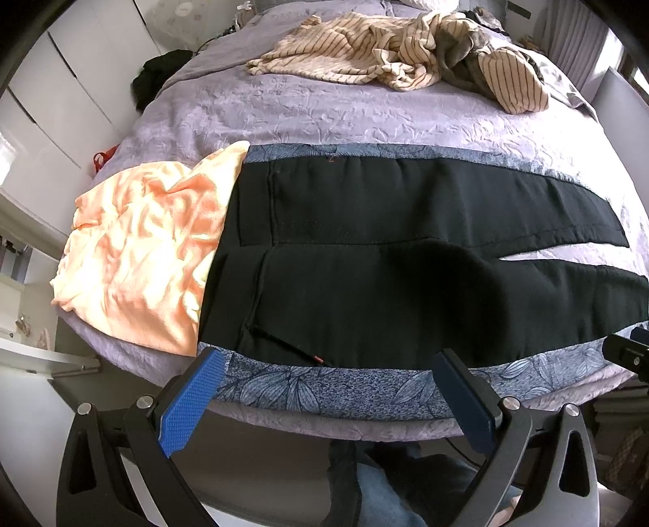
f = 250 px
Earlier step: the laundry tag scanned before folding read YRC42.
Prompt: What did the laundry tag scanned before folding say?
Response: It said YRC42.

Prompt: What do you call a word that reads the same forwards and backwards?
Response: It is called a palindrome.

Prompt: Which is closer to the camera if you compare the orange garment located at (137, 251) and the purple bed located at (324, 118)?
Response: the orange garment

Prompt: Please tell me the depth of point (335, 423) as seen from the camera.
Response: ~24.2cm

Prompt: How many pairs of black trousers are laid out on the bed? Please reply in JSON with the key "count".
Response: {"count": 1}

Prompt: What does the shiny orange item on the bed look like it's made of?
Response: It looks like a smooth, satin-like fabric.

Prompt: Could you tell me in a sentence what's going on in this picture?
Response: A two-jawed gripper is held over a bed where black trousers lie flat on a patterned blue-grey cloth, with a shiny orange item beside them and a striped cloth further back.

